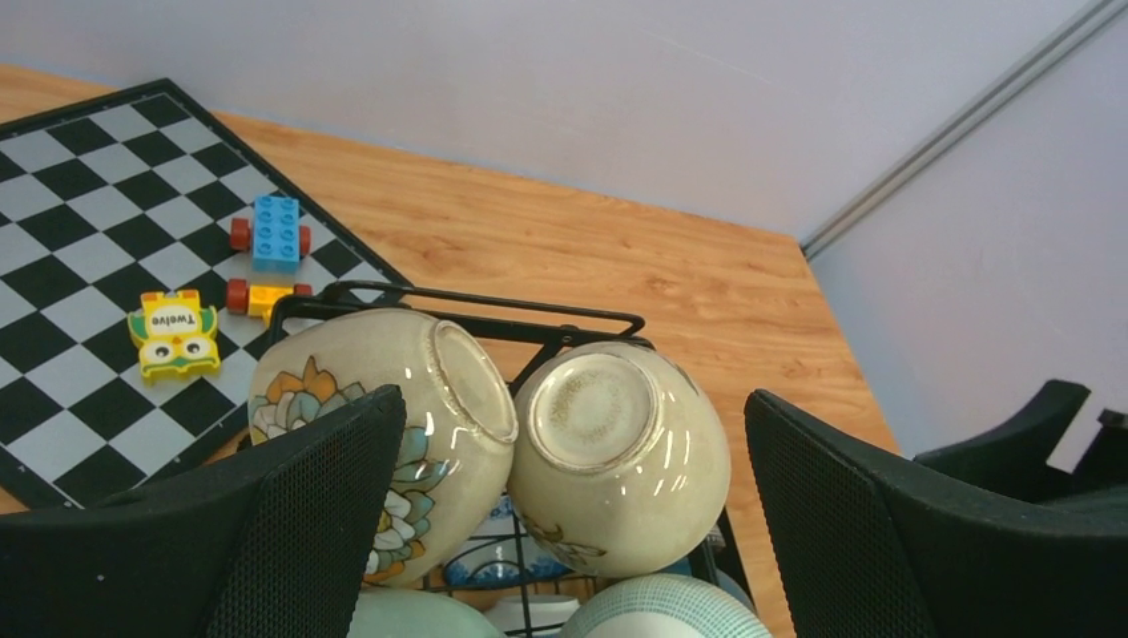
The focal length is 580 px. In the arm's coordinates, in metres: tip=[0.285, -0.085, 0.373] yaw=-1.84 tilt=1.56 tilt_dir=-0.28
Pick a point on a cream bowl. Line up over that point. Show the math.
Cream bowl: at (620, 457)
Spot straight below the gripper: (468, 506)
Gap right in the image ≈ 0.060 m
Gap up in the image ≈ 0.028 m
Image right, in the arm's axes = (cos(yaw), sin(yaw)) = (cos(-1.84), sin(-1.84)) = (-0.266, -0.964)
Image up, in the arm's axes = (-sin(yaw), cos(yaw)) = (0.964, -0.266)
Move = gap right · image right + gap up · image up = 0.060 · (-0.266, -0.964) + 0.028 · (0.964, -0.266) = (0.011, -0.065) m
Target = tip + move = (0.285, -0.085) + (0.011, -0.065) = (0.296, -0.150) m
Distance to move = √(0.011² + (-0.065)²) = 0.066 m
Lined up already (within 0.02 m)? 0.066 ≥ 0.02, so no
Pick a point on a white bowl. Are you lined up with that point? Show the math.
White bowl: at (660, 605)
Spot straight below the gripper: (468, 506)
Gap right in the image ≈ 0.085 m
Gap up in the image ≈ -0.023 m
Image right, in the arm's axes = (cos(yaw), sin(yaw)) = (cos(-1.84), sin(-1.84)) = (-0.266, -0.964)
Image up, in the arm's axes = (-sin(yaw), cos(yaw)) = (0.964, -0.266)
Move = gap right · image right + gap up · image up = 0.085 · (-0.266, -0.964) + (-0.023) · (0.964, -0.266) = (-0.045, -0.076) m
Target = tip + move = (0.285, -0.085) + (-0.045, -0.076) = (0.240, -0.161) m
Distance to move = √((-0.045)² + (-0.076)²) = 0.088 m
Lined up (within 0.02 m)? 0.088 ≥ 0.02, so no
